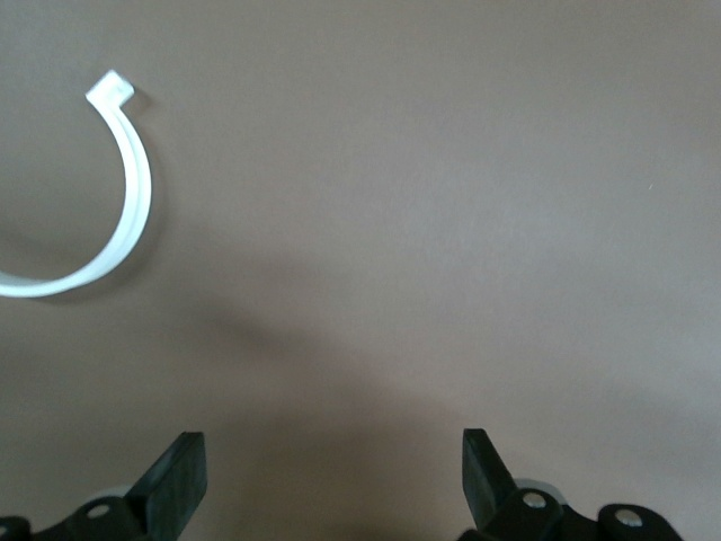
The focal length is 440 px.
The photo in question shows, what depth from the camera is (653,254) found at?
0.358 meters

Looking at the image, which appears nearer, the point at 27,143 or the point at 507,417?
the point at 27,143

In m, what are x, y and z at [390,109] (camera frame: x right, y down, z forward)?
(0.020, -0.124, 0.326)

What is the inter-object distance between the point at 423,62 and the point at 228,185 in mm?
171

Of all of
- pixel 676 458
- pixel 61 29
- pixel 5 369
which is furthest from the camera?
pixel 676 458

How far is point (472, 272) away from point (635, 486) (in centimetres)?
24.8

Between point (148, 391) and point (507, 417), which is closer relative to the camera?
point (148, 391)

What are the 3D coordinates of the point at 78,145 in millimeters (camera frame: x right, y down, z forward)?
(-204, -93, 310)

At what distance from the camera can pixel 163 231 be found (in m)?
0.322

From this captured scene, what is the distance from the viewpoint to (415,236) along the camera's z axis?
33.9 centimetres

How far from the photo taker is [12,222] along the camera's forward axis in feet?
1.023

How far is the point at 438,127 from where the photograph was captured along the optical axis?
0.331 meters

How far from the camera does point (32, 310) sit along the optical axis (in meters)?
0.321

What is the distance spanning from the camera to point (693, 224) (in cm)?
35.8

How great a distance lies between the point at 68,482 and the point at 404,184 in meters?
0.352

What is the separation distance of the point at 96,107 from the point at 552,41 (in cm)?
33.2

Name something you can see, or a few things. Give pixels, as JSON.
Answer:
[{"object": "ring", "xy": [136, 203]}]

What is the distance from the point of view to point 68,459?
0.337 metres
